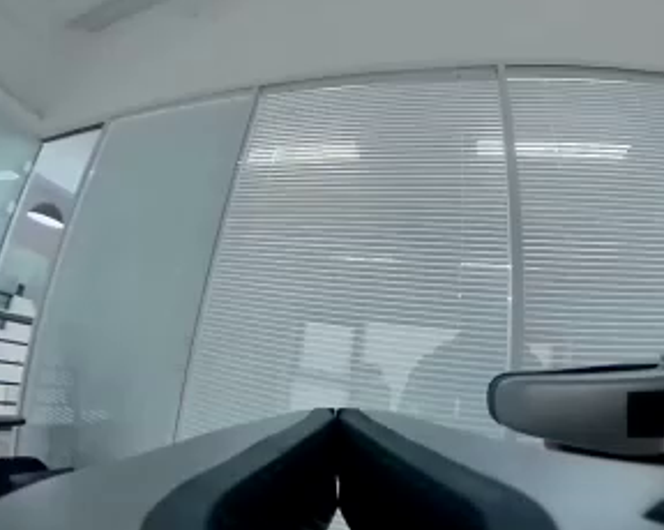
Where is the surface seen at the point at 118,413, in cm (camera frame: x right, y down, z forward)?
(-89.2, 64.0, 128.0)

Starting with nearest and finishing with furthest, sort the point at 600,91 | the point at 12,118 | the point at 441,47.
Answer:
the point at 600,91, the point at 441,47, the point at 12,118

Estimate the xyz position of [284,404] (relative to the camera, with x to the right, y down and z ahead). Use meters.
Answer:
(-0.153, 0.460, 1.100)

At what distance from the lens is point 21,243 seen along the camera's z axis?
2.206 meters

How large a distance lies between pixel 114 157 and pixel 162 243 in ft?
2.651

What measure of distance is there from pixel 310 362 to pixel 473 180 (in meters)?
0.823

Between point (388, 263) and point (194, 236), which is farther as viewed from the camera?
point (194, 236)

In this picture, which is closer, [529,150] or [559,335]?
[559,335]

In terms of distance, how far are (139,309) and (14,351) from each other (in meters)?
1.968

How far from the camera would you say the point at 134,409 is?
126.4 centimetres

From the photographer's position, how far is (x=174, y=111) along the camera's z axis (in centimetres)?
172.3

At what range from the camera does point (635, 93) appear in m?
1.001

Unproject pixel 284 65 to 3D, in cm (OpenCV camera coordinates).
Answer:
(-22.7, -96.4, 151.7)

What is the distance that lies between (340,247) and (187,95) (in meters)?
1.271

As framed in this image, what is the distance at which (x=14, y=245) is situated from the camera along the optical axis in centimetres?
215.6

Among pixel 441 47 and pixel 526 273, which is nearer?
pixel 526 273

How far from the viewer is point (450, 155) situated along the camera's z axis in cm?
117.5

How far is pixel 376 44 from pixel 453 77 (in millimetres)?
393

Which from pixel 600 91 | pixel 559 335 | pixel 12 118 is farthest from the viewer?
pixel 12 118

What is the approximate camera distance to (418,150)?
1218 millimetres

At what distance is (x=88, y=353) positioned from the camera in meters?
1.421

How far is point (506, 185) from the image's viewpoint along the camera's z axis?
1084mm

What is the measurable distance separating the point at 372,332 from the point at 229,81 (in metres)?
1.422
